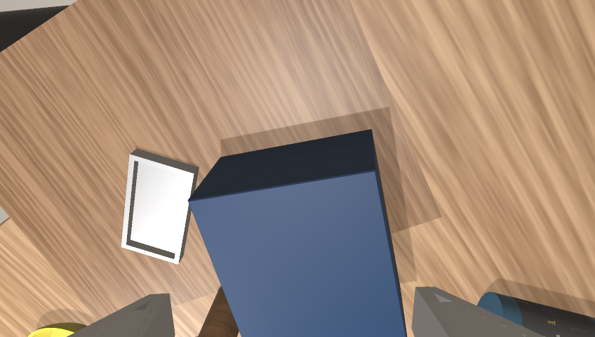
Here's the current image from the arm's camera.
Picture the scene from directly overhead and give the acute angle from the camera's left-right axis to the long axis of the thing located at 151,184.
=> approximately 75°
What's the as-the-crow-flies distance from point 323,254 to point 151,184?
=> approximately 7 in
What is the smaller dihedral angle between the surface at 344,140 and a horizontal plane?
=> approximately 90°
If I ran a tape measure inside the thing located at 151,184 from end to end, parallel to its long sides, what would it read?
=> approximately 4 in
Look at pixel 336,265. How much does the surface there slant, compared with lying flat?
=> approximately 0°
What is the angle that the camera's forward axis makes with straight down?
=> approximately 26°
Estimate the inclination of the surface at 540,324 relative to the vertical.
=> approximately 30°
